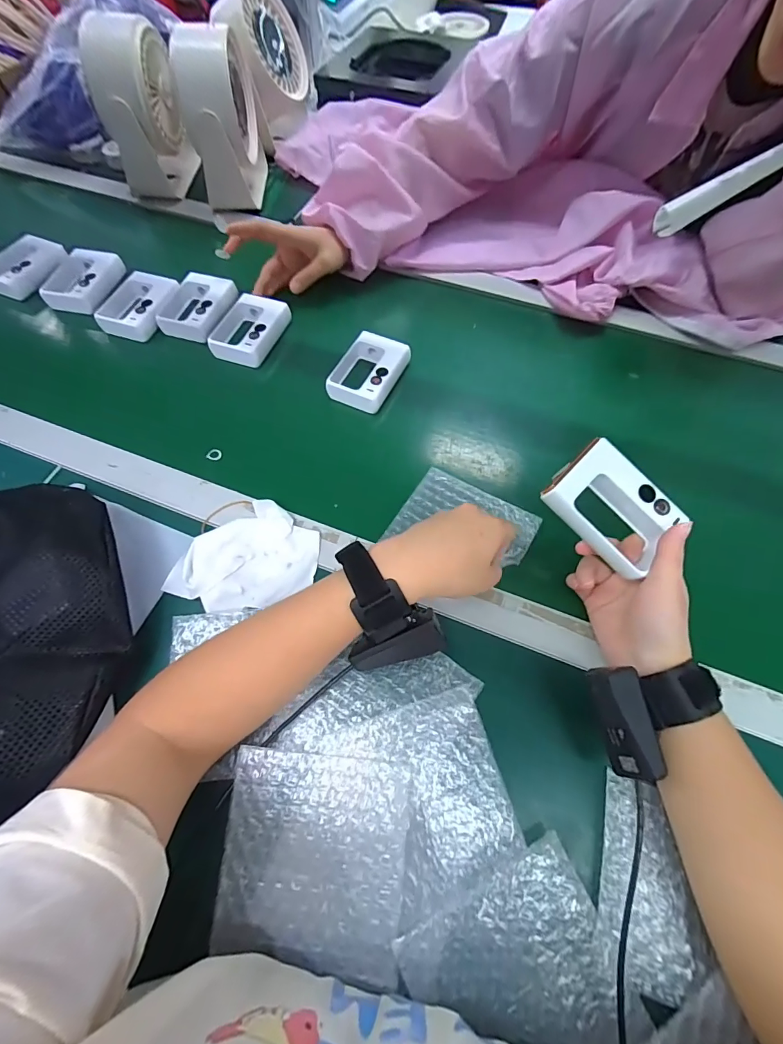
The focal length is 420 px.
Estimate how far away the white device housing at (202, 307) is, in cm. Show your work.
Edge pixels: (217, 277), (174, 337)
Real size ~ 9.5 cm
Size in pixels = sqrt((217 - 174)**2 + (337 - 277)**2) = 74 px
Distance from the camera = focal length * real size / size in pixels = 420 * 9.5 / 74 = 53.9 cm
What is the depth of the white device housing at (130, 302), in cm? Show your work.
Edge pixels: (151, 273), (118, 337)
Real size ~ 9.1 cm
Size in pixels = sqrt((151 - 118)**2 + (337 - 273)**2) = 72 px
Distance from the camera = focal length * real size / size in pixels = 420 * 9.1 / 72 = 53.1 cm
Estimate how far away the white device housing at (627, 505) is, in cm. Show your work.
Edge pixels: (553, 476), (650, 569)
Real size ~ 10.3 cm
Size in pixels = sqrt((650 - 553)**2 + (569 - 476)**2) = 134 px
Distance from the camera = focal length * real size / size in pixels = 420 * 10.3 / 134 = 32.3 cm
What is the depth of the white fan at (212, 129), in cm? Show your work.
Edge pixels: (200, 23), (236, 212)
Real size ~ 27.1 cm
Size in pixels = sqrt((236 - 200)**2 + (212 - 23)**2) = 192 px
Distance from the camera = focal length * real size / size in pixels = 420 * 27.1 / 192 = 59.3 cm
